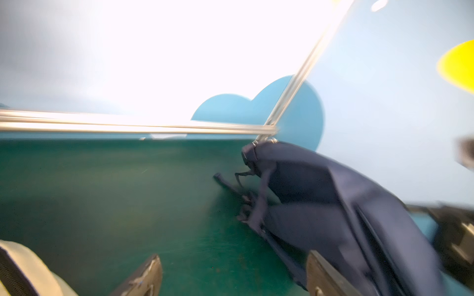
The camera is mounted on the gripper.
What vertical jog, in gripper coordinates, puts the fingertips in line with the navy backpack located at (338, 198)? Down by 7.5cm
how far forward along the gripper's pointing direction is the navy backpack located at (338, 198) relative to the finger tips 12.5cm
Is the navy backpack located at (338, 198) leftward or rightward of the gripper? Right
